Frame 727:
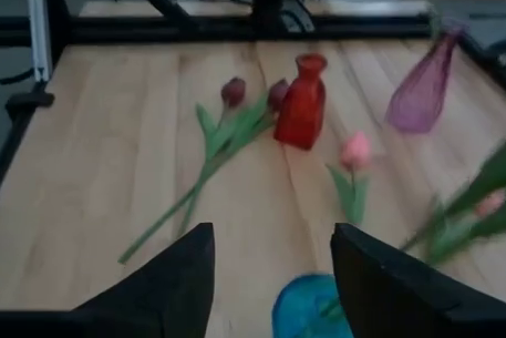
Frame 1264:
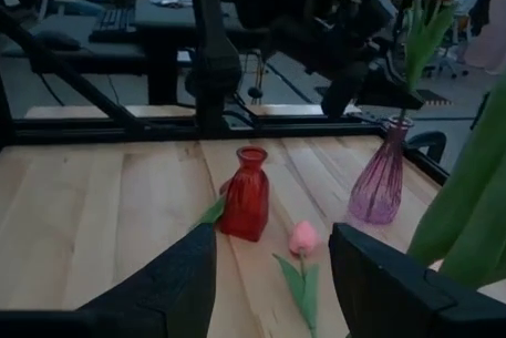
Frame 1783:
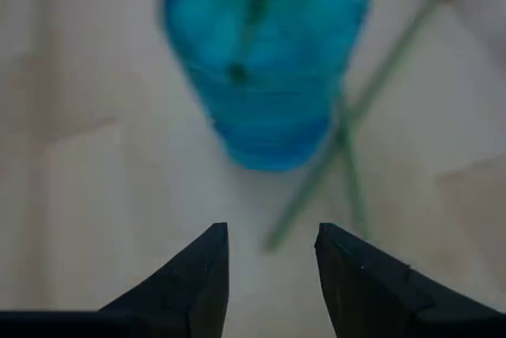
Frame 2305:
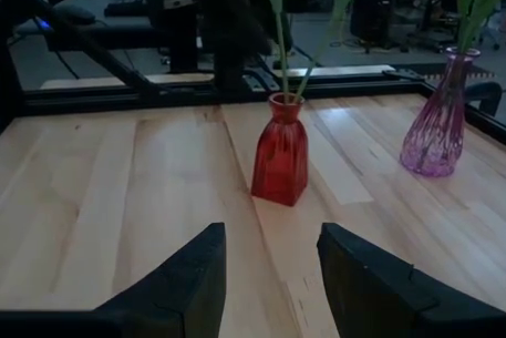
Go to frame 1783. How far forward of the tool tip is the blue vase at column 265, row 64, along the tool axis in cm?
1.7cm forward.
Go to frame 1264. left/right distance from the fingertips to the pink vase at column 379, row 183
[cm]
For the pink vase at column 379, row 183: 17.4cm right.
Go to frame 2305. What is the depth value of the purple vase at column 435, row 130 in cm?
42.1cm from the camera.
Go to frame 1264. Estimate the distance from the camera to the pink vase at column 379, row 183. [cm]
Around 48.8cm.
